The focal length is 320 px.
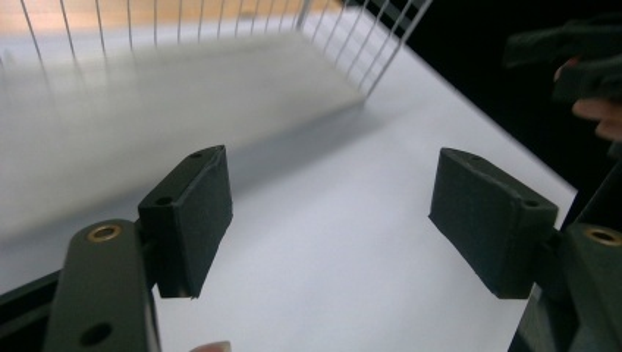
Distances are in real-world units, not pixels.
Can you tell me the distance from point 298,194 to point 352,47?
339 millimetres

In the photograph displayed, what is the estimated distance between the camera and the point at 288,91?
0.384m

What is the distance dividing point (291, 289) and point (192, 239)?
189 millimetres

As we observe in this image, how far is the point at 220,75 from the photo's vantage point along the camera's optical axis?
35.5 cm

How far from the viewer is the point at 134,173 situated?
9.63 inches

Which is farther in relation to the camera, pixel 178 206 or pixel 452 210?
pixel 452 210

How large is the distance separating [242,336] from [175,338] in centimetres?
4.4

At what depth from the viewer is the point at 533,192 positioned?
0.078 metres

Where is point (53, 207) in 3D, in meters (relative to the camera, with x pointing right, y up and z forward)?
(-0.171, -0.022, 0.211)

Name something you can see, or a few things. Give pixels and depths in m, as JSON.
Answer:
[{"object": "basket", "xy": [367, 44], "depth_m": 0.566}]

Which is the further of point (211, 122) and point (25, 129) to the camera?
point (211, 122)

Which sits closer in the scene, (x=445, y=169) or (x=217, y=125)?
(x=445, y=169)

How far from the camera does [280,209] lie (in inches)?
11.60

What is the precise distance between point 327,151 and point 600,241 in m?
0.305

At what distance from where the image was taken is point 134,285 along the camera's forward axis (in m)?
0.056

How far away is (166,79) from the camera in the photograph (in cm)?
31.9

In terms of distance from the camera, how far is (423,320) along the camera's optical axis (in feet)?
0.921

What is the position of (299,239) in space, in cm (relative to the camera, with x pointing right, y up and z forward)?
(-0.8, -5.7, 28.2)
